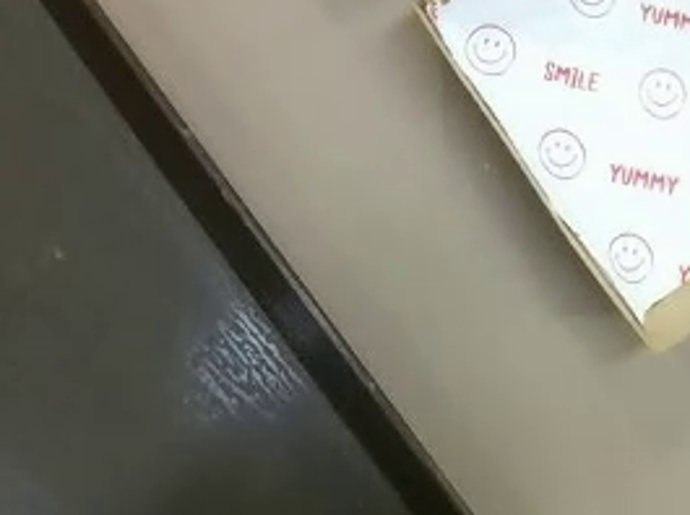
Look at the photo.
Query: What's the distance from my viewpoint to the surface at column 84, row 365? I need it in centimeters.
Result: 32.6
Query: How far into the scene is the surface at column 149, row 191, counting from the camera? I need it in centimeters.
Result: 32.6
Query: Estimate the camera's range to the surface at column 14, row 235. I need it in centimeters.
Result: 32.7
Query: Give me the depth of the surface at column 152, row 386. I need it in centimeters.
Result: 32.5
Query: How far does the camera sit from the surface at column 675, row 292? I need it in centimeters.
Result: 32.3
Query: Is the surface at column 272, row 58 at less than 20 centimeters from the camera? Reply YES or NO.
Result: NO
